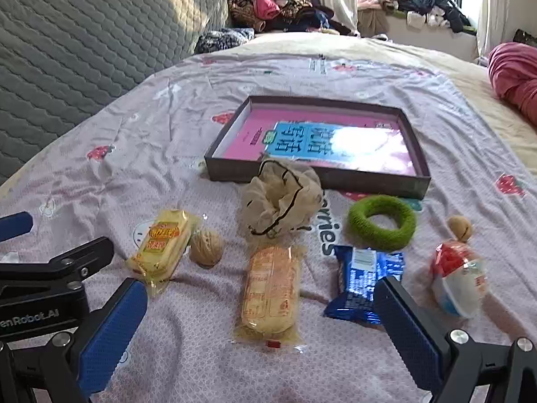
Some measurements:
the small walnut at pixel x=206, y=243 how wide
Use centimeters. Best guess: 3.1 cm.
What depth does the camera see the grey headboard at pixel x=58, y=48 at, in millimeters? The depth is 502 mm.
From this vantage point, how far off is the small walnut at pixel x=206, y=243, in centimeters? The depth is 25.3 cm.
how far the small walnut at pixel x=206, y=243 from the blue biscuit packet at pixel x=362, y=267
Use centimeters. Around 14.2 cm.
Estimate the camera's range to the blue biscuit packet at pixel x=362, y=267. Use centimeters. The blue biscuit packet at pixel x=362, y=267 sits about 21.1 cm away.
